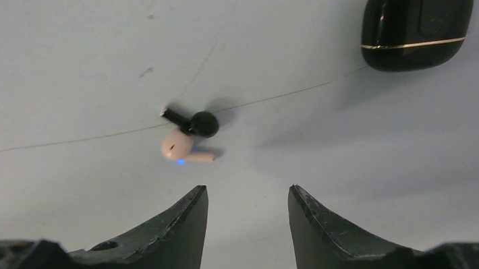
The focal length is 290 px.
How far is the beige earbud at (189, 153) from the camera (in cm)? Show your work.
True size ≈ 2.8 cm
Edges: (164, 139), (205, 162)
Size in pixels = √((205 - 164)² + (162 - 139)²) = 47 px
Distance = focal length · true size / size in pixels = 290 · 2.8 / 47 = 17.3 cm
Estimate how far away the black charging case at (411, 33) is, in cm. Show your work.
True size ≈ 5.1 cm
Edges: (362, 33), (466, 33)
Size in pixels = 466 - 362 = 104 px
Distance = focal length · true size / size in pixels = 290 · 5.1 / 104 = 14.2 cm
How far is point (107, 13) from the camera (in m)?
0.135
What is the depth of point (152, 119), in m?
0.161
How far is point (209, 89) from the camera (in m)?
0.158
